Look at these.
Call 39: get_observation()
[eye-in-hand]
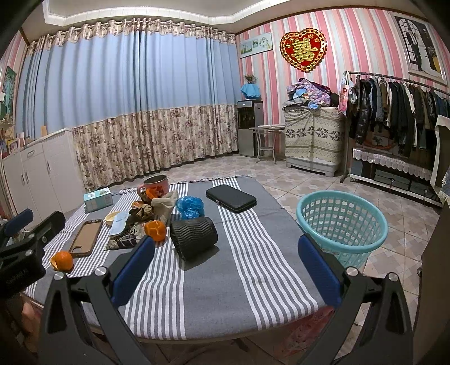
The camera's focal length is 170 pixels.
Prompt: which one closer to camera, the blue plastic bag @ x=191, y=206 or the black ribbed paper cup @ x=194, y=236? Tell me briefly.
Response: The closer one is the black ribbed paper cup.

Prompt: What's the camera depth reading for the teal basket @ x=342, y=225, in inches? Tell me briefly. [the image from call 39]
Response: 17.3 inches or so.

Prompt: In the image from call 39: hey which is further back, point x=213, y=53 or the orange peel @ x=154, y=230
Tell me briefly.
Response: My answer is point x=213, y=53.

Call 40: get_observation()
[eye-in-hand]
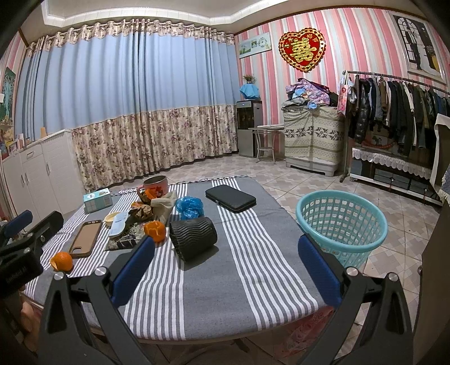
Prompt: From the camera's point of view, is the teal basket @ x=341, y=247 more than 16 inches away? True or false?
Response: False

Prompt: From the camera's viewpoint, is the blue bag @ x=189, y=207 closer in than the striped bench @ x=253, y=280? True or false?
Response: False

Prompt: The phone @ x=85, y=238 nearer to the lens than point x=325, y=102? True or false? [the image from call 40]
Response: True

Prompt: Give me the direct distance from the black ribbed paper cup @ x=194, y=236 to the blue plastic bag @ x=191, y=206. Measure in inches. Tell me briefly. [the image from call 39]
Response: About 5.4 inches, straight-line.

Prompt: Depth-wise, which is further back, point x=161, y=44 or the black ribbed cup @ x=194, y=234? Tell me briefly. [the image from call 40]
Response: My answer is point x=161, y=44.

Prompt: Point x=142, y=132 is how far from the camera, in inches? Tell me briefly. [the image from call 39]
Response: 86.0 inches or so.

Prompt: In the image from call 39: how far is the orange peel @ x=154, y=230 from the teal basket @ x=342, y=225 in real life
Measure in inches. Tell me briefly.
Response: That's roughly 20.5 inches.

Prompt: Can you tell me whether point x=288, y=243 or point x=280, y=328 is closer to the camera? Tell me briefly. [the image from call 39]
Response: point x=280, y=328

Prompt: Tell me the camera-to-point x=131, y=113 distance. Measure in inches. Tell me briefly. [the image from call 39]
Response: The depth is 79.4 inches.

